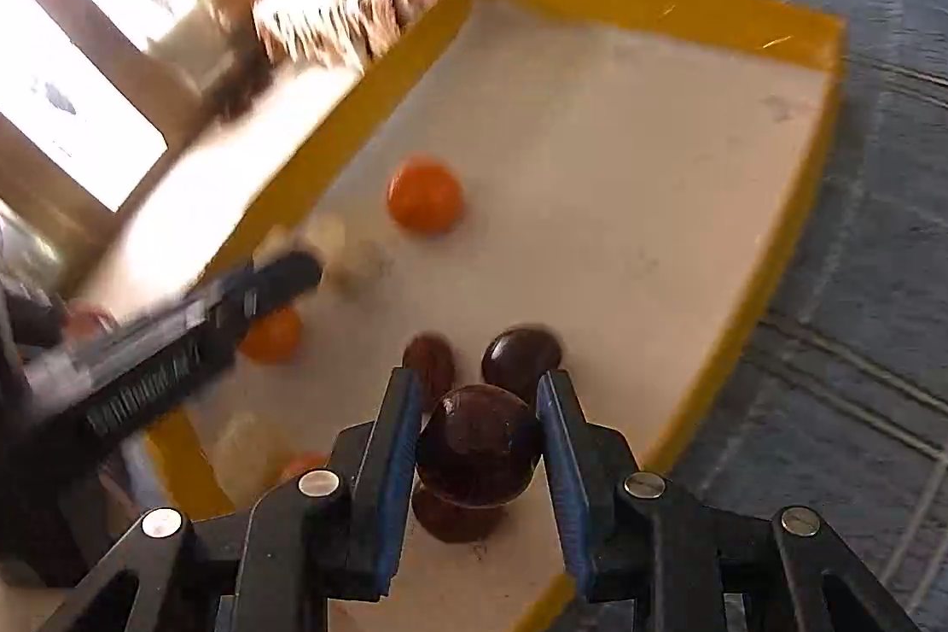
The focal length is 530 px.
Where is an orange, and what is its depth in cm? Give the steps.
Pixel: (427, 192)
Endpoints: (391, 180), (461, 215)
Size in pixels = √((461 - 391)² + (215 - 180)²) = 78 px
Actual size ≈ 3.5 cm
Depth = focal length × actual size / size in pixels = 530 × 3.5 / 78 = 23.8 cm
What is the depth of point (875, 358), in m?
0.13
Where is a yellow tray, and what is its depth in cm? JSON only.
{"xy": [635, 137], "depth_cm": 22.7}
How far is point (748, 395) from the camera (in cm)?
15.0
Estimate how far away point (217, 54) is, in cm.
265.5
